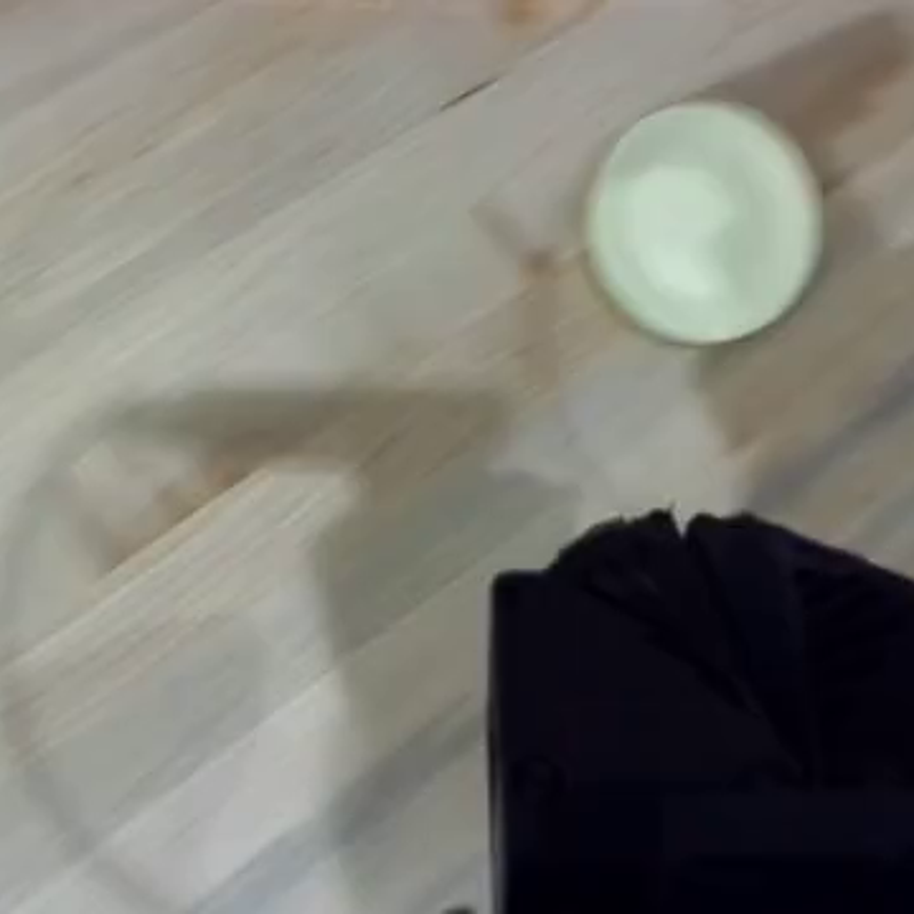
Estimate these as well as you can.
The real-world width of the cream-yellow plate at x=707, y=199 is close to 11.8 centimetres.
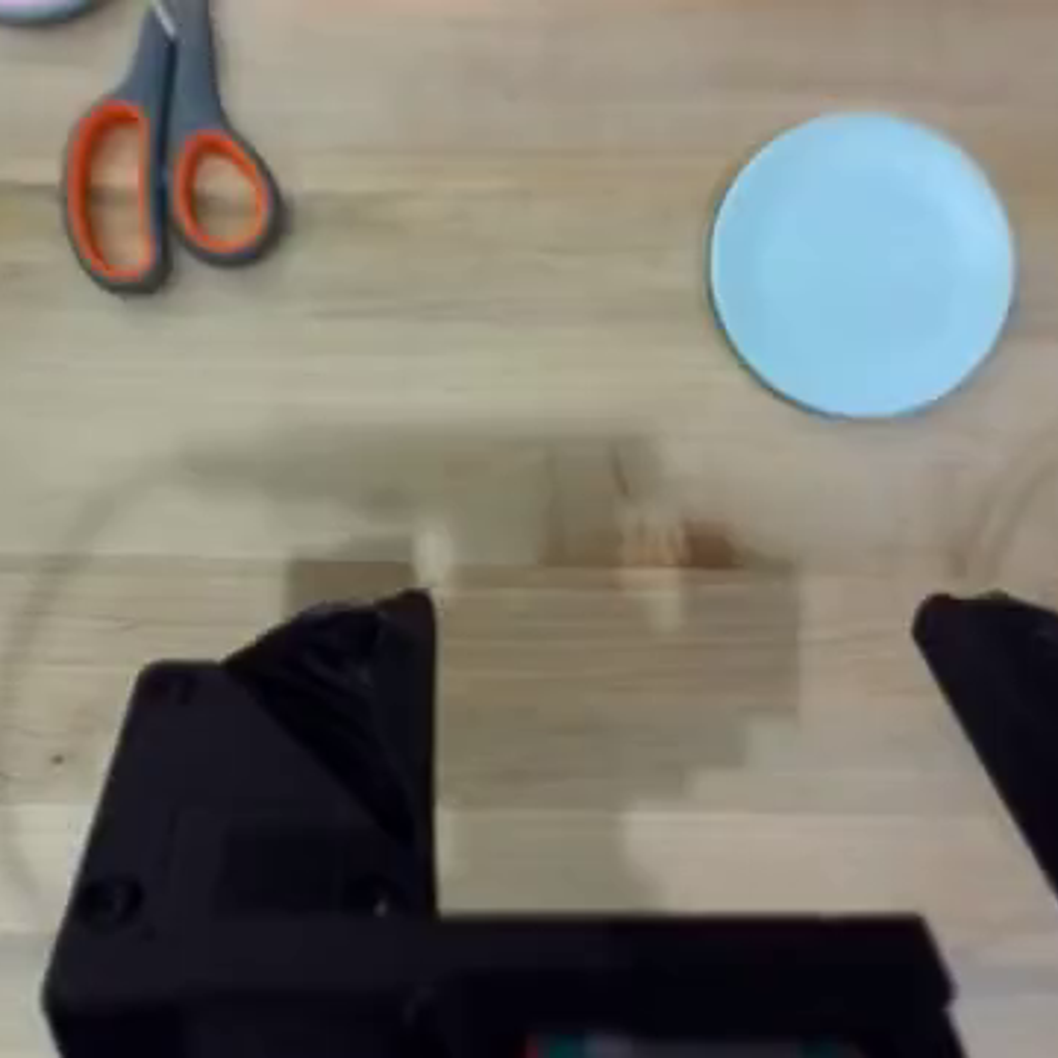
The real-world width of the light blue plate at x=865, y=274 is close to 11.4 centimetres.
